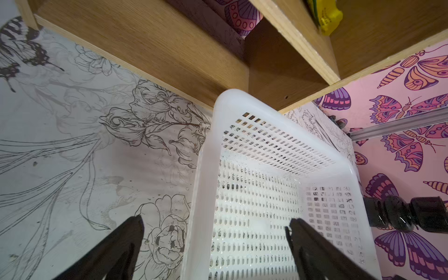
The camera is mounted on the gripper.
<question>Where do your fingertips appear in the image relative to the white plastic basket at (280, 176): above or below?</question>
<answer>The fingertips appear below the white plastic basket at (280, 176) in the image.</answer>
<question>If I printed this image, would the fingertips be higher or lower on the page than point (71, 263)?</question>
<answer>The fingertips are higher in the image.</answer>
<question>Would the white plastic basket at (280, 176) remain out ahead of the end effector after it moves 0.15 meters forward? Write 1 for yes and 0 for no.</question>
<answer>1</answer>
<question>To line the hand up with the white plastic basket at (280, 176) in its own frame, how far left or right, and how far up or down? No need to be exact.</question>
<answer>The sideways and vertical offset from the gripper's axis to the white plastic basket at (280, 176) is 0.14 meters right and 0.14 meters down.</answer>
